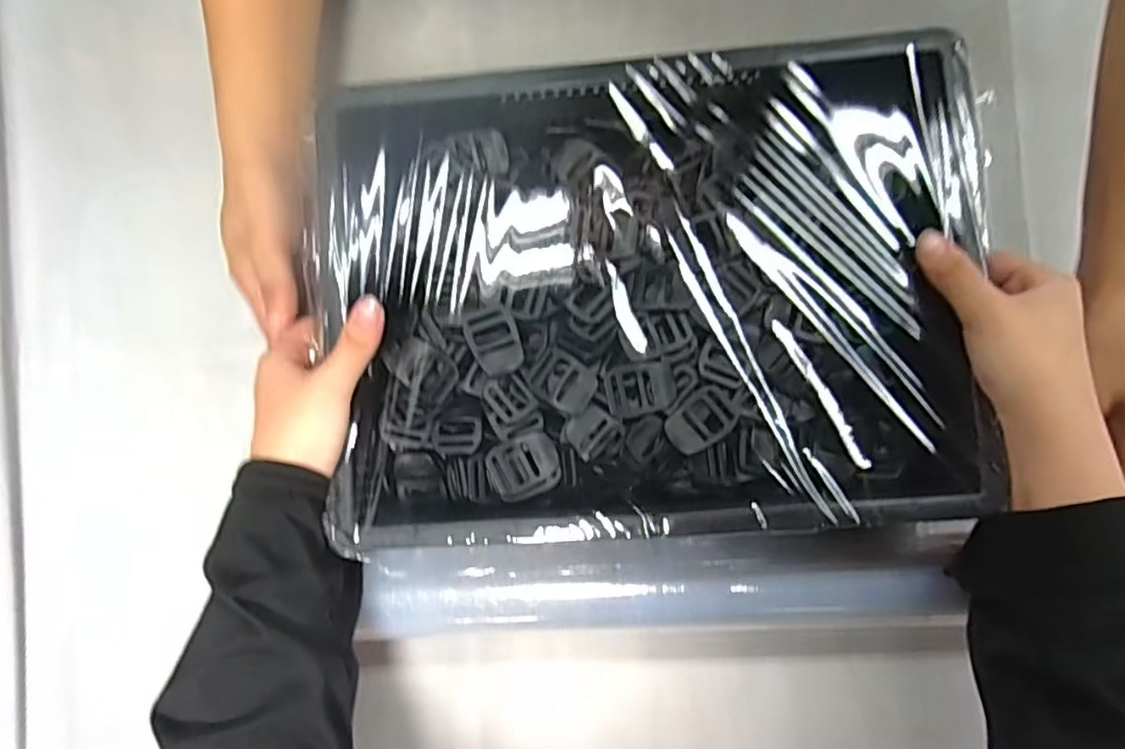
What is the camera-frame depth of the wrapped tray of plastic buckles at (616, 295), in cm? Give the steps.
Edges: (311, 254), (985, 254)
True size across the line of sight ≈ 36.9 cm
Size in pixels = 985 - 311 = 674 px
Focal length ≈ 640 px
Depth = focal length · true size / size in pixels = 640 · 36.9 / 674 = 35.0 cm
